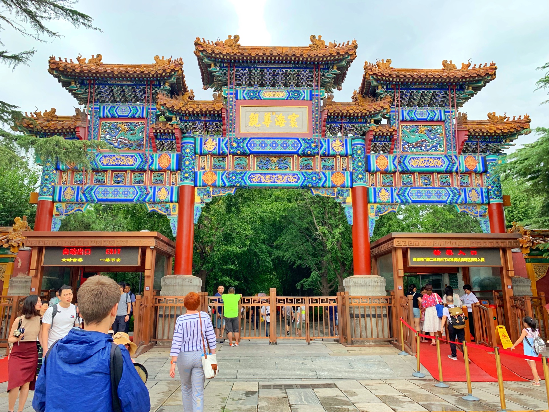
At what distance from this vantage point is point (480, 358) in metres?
9.05

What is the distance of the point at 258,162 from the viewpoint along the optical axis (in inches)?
547

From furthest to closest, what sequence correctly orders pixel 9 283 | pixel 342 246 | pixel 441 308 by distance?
pixel 342 246 → pixel 9 283 → pixel 441 308

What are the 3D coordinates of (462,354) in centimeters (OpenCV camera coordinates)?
(423, 335, 905)

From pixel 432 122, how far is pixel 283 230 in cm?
1229

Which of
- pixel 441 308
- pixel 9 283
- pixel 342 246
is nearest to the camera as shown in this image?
pixel 441 308

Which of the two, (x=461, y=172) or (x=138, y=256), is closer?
(x=138, y=256)

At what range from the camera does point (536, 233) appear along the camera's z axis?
46.4 feet

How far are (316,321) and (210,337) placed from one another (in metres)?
21.8

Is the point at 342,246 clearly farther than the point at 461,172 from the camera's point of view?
Yes

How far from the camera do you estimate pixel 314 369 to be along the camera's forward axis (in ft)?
28.3

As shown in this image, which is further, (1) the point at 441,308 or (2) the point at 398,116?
(2) the point at 398,116

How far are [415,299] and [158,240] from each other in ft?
26.4

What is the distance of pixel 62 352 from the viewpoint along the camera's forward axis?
2.42m

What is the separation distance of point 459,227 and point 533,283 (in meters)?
13.8

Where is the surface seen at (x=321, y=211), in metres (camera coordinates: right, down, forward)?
(2.54, 0.31, 21.53)

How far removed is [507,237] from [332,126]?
6.67 metres

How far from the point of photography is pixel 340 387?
732 centimetres

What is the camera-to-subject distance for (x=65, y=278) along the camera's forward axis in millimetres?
13477

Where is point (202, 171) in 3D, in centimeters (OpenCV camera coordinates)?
(-248, -118, 1379)

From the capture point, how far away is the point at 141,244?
1147cm

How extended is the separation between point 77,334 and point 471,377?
25.1ft

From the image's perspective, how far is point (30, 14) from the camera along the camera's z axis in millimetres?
9883
